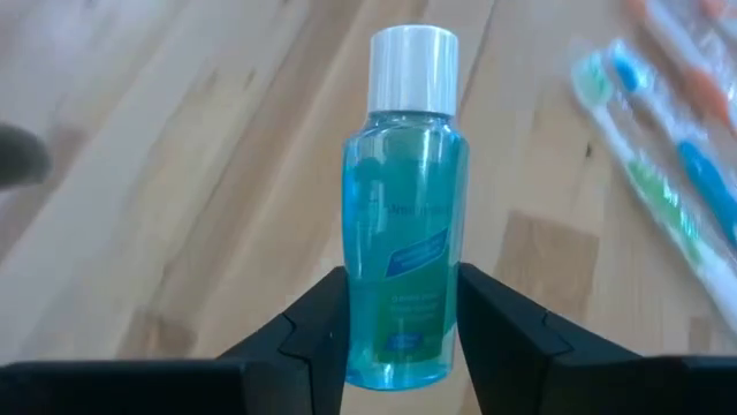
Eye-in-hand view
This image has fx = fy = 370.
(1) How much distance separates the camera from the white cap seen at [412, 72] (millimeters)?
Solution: Somewhere near 88 mm.
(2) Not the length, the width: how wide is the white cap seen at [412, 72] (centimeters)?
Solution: roughly 2.1 cm
